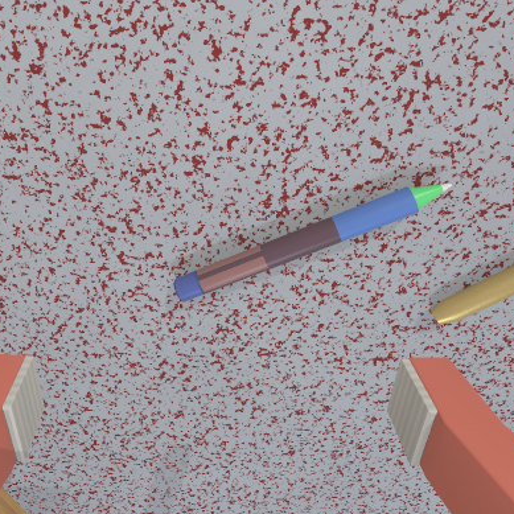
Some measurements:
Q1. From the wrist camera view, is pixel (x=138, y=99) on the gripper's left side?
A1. yes

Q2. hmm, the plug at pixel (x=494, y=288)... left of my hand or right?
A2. right

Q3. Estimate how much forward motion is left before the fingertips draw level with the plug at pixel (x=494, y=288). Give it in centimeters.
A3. 8.5 cm

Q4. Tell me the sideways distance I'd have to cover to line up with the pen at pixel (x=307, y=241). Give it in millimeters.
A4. right by 37 mm

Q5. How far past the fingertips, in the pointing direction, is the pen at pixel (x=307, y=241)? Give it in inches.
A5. 3.3 in

